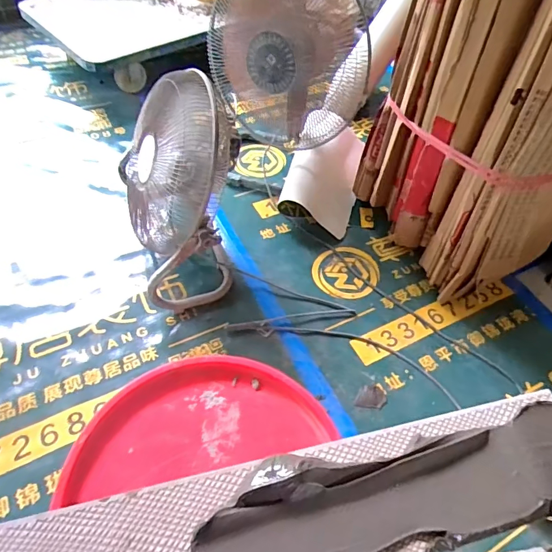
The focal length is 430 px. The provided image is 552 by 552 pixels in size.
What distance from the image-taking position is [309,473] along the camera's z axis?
1.448ft

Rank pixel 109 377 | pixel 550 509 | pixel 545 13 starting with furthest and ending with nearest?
pixel 109 377 → pixel 545 13 → pixel 550 509

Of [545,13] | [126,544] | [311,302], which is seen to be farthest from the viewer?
[311,302]

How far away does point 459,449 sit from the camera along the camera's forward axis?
47.8cm

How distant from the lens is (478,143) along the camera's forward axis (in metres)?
0.849

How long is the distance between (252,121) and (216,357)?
1085 millimetres

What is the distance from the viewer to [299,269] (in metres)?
1.094

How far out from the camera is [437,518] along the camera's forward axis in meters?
0.433

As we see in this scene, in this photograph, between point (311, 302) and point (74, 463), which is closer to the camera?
point (74, 463)

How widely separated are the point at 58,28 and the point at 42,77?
327 millimetres

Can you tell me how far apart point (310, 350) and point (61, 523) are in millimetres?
599

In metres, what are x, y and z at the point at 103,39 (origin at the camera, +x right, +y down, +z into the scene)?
(-0.593, -0.813, 1.491)

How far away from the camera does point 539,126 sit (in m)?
0.729

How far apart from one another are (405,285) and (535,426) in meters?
0.603

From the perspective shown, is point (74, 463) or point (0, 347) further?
point (0, 347)

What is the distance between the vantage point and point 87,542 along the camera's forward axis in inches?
15.96

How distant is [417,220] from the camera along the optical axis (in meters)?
1.028

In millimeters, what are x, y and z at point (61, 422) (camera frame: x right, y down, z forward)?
(-401, 274, 812)

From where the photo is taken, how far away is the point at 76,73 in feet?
5.297

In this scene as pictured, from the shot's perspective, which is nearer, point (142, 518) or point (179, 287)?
point (142, 518)

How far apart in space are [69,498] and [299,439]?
251 millimetres

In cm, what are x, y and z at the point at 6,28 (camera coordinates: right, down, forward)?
(-115.1, -105.7, 185.5)

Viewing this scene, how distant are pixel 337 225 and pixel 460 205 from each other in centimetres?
34.6
